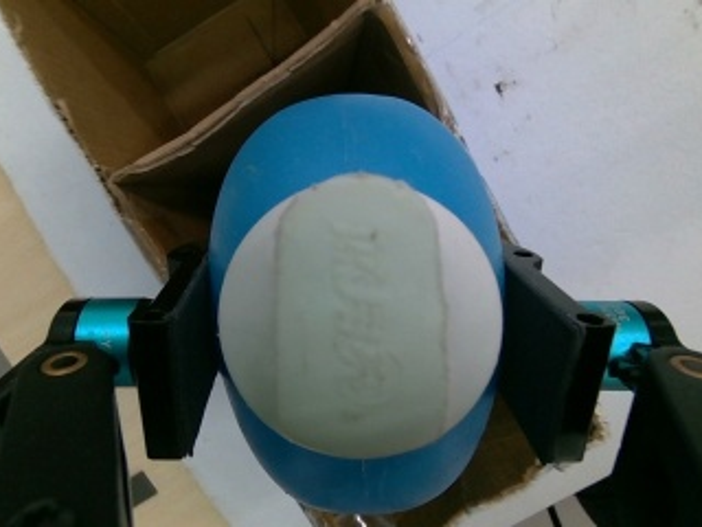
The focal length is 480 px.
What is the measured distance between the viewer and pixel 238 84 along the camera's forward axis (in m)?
0.296

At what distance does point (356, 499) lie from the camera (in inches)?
3.40

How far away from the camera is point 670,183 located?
1.023ft

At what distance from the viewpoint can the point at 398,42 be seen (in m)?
0.136

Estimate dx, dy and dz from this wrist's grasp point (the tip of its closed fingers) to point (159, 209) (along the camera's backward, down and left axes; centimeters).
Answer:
(-4.8, -2.6, 6.6)

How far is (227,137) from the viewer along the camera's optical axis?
151mm

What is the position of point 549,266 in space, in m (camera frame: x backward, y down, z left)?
(-0.315, 0.002, -0.125)

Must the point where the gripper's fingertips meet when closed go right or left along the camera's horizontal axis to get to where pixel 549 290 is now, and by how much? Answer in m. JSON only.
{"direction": "right", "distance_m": 0.037}

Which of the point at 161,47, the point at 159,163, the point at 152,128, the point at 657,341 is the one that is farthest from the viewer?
the point at 161,47

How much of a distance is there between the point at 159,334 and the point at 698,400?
77 mm

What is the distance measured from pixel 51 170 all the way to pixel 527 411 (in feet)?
1.085

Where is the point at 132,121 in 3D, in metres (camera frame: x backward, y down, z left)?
(-0.198, -0.061, 0.095)

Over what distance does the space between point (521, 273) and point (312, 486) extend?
5.6 centimetres

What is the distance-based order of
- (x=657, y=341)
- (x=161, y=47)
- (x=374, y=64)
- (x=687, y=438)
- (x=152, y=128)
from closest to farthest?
(x=687, y=438)
(x=657, y=341)
(x=374, y=64)
(x=152, y=128)
(x=161, y=47)

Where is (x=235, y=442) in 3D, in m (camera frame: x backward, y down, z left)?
(-0.328, 0.126, 0.081)

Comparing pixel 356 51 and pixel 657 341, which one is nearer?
pixel 657 341

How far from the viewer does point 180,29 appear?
283 mm

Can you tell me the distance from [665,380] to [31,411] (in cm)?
8.6

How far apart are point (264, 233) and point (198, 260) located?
0.033m

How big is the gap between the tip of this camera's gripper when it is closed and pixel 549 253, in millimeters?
237

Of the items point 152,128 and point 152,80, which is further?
point 152,80

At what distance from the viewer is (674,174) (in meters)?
0.312

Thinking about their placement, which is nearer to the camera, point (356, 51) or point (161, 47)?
point (356, 51)

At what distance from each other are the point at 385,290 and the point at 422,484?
4.1 centimetres

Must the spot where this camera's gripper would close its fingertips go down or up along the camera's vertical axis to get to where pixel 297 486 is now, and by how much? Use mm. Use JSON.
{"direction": "down", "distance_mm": 34}

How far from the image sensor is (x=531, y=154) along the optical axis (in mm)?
307

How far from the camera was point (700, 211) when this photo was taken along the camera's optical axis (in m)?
0.315
